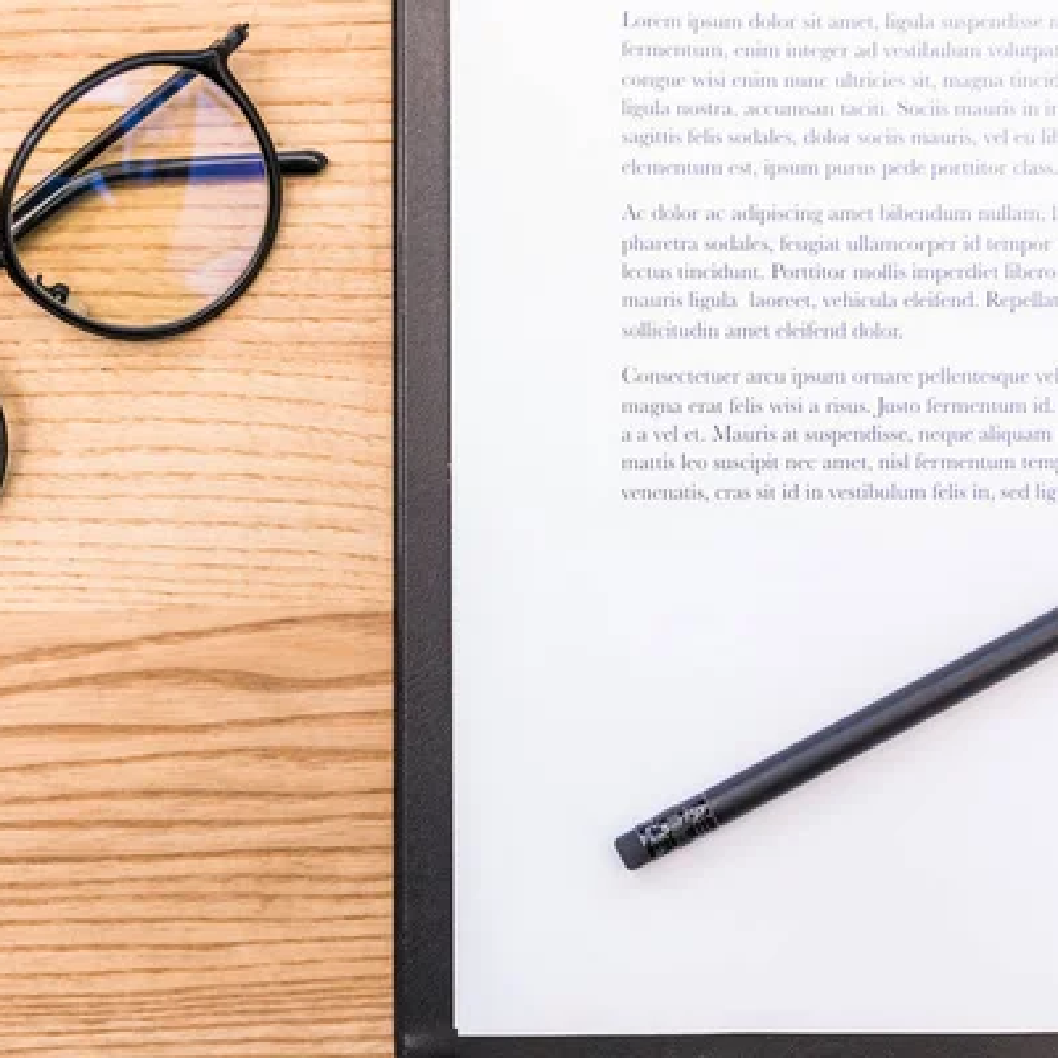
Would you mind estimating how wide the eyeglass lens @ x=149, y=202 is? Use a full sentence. The true width of the eyeglass lens @ x=149, y=202 is 4.9 centimetres.
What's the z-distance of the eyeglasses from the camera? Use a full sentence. Seen from the camera, the eyeglasses lies at a depth of 41.9 centimetres.
